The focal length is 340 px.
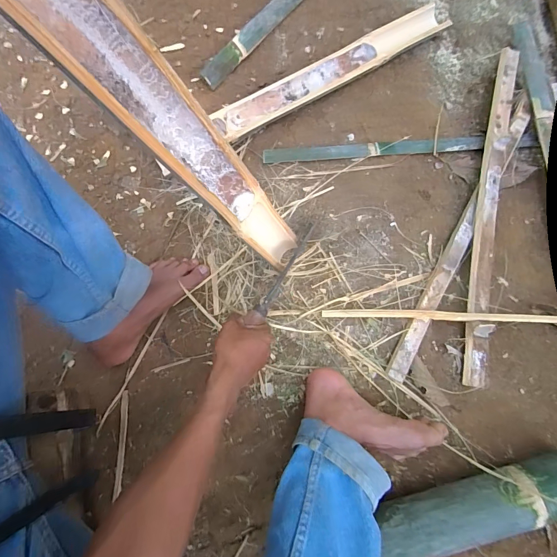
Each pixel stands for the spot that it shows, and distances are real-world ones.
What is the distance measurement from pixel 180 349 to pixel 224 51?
0.625 m

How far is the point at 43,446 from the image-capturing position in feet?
1.572

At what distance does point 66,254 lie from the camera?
0.431 m

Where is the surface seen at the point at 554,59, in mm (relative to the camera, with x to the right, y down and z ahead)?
(598, -474, 734)

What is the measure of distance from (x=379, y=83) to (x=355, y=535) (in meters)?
0.798

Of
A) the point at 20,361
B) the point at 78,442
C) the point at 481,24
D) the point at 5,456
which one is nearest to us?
the point at 5,456

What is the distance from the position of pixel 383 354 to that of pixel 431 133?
45.6cm

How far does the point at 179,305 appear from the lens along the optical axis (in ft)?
2.054

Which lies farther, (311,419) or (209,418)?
(311,419)

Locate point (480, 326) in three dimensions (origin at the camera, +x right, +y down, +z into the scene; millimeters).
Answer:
(342, 82, 572)

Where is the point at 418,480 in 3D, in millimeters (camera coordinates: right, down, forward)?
(226, 326, 549)

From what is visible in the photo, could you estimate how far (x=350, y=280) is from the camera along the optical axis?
0.621m

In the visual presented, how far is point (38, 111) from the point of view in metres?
0.724

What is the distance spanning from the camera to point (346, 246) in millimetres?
639

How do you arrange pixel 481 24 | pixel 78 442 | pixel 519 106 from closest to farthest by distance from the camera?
pixel 78 442 → pixel 519 106 → pixel 481 24

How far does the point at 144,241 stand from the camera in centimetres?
65.7

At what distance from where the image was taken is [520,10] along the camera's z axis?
0.763 meters

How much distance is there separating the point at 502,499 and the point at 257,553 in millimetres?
370

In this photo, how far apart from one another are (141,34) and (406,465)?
66.3 centimetres

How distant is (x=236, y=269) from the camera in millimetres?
628

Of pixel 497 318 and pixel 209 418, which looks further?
pixel 497 318

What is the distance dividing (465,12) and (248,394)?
94.4cm

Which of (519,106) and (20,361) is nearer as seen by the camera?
(20,361)
